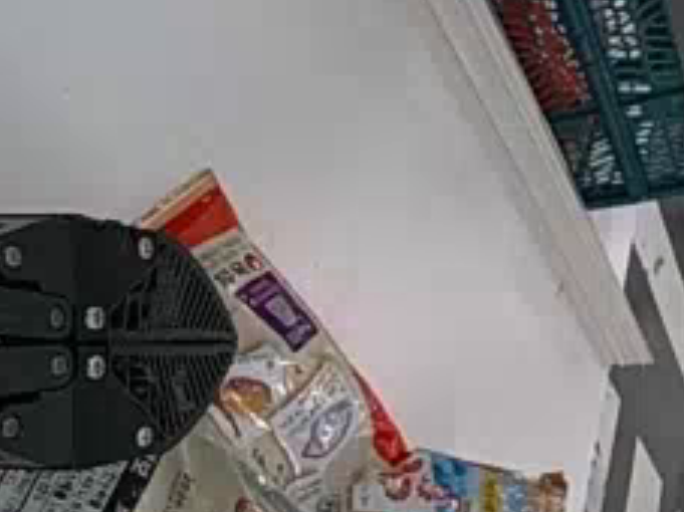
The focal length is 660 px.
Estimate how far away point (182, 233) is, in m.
0.247
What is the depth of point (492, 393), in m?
0.443
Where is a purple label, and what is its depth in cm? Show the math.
Pixel: (278, 308)
Edges: (250, 280), (308, 338)
Apparent span = √((308 − 250)² + (338 − 280)²) = 82 px
True span ≈ 3.5 cm
Depth = focal length × true span ÷ apparent span = 660 × 3.5 ÷ 82 = 28.2 cm
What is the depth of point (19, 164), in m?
0.199
